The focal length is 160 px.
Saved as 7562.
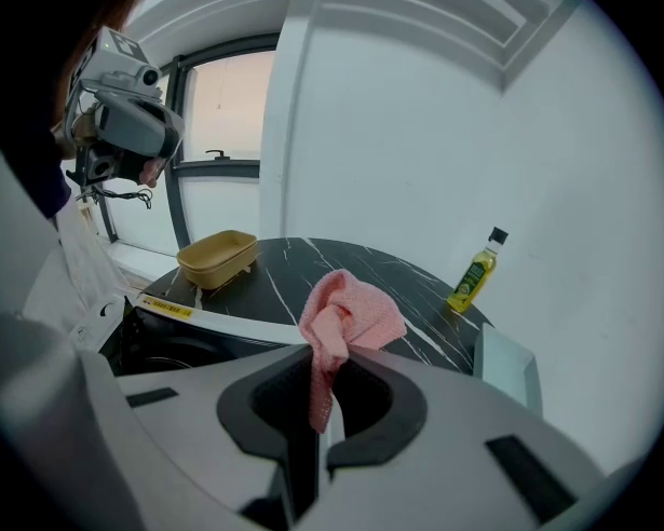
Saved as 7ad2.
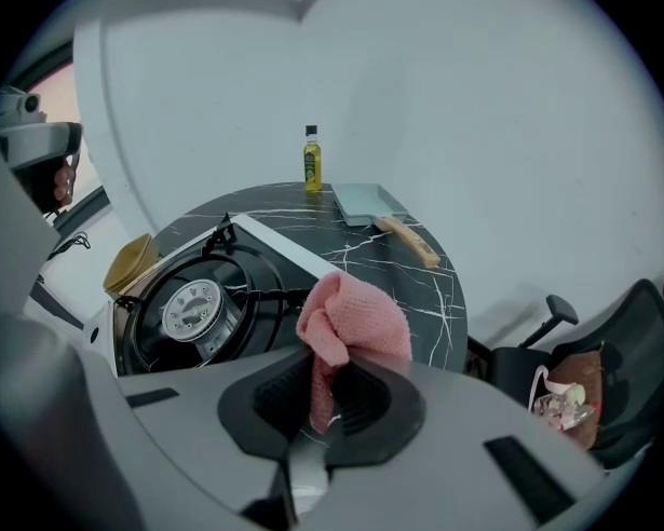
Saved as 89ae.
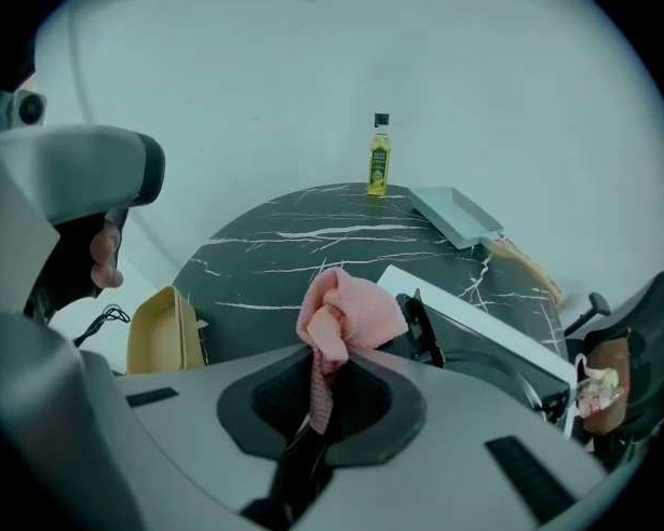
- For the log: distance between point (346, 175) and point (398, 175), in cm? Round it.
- about 33 centimeters
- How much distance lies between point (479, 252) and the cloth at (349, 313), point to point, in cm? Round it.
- about 34 centimeters
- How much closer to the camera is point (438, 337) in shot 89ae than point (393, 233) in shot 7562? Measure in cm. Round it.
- 64 centimeters
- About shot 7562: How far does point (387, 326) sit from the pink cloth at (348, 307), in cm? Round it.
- about 3 centimeters
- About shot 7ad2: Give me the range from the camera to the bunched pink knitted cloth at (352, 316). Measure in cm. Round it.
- about 10 centimeters
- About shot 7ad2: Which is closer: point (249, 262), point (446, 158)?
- point (249, 262)
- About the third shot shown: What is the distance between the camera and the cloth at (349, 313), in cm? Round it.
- about 10 centimeters
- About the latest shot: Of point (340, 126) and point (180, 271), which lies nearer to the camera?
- point (180, 271)
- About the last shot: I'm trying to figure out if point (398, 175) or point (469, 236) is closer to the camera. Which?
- point (469, 236)
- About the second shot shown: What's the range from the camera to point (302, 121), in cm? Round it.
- about 74 centimeters
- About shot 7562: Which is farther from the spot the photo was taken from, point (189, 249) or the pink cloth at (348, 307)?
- point (189, 249)
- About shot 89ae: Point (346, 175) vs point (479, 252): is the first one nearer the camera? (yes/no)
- no
